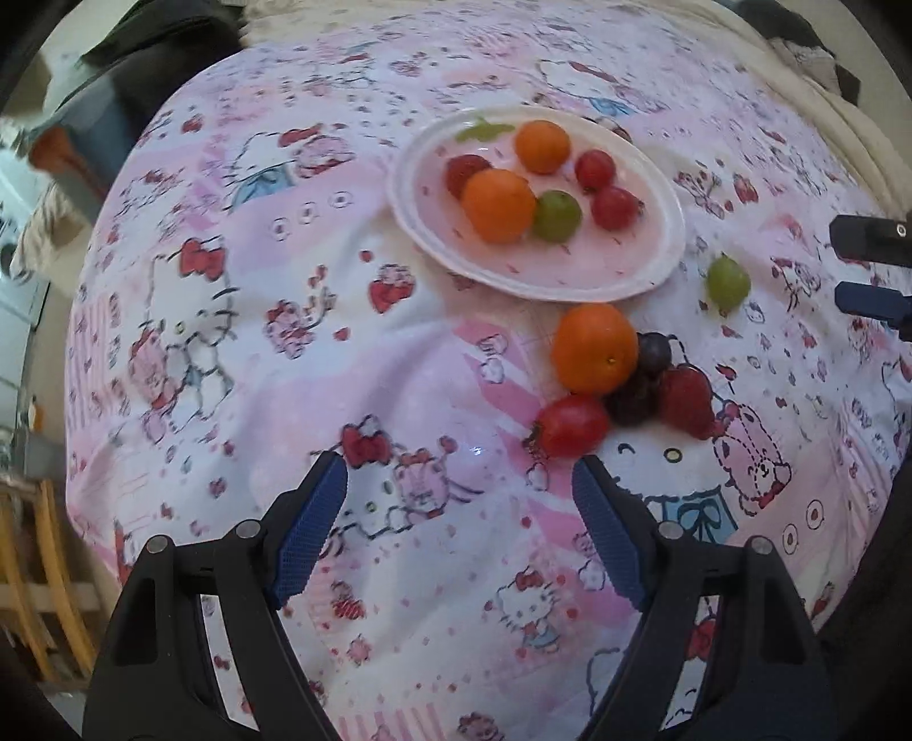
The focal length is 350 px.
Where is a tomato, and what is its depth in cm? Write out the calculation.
Location: (573, 425)
Edge pixels: (557, 457), (586, 395)
Span in pixels = sqrt((586 - 557)^2 + (457 - 395)^2) = 68 px
True span ≈ 3.0 cm
Depth = focal length * true span / span in pixels = 350 * 3.0 / 68 = 15.4 cm
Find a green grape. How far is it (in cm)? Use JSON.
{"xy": [728, 281], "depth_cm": 16.6}
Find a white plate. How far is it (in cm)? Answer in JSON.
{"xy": [662, 268], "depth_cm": 17.2}
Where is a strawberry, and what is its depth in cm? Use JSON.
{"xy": [687, 400], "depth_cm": 13.8}
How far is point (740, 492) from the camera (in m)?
0.122
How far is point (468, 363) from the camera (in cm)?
17.0
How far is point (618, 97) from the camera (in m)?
0.252
